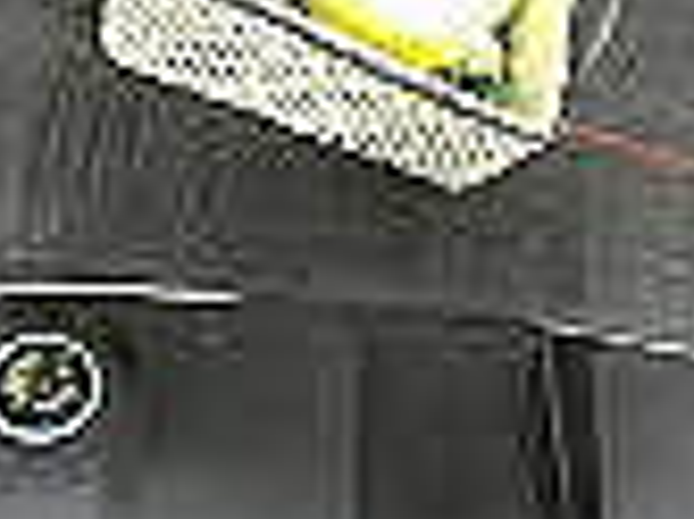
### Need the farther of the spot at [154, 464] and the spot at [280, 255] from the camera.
The spot at [280, 255].

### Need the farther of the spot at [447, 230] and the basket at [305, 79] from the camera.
The spot at [447, 230].

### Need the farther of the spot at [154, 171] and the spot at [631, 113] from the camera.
The spot at [631, 113].

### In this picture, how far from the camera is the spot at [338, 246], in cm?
77.5 centimeters.

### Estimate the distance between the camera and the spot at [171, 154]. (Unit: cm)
72.8 centimeters.

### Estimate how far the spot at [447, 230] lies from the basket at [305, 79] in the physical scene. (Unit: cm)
24.5 centimeters.

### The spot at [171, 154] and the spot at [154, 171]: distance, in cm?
2.2 centimeters.

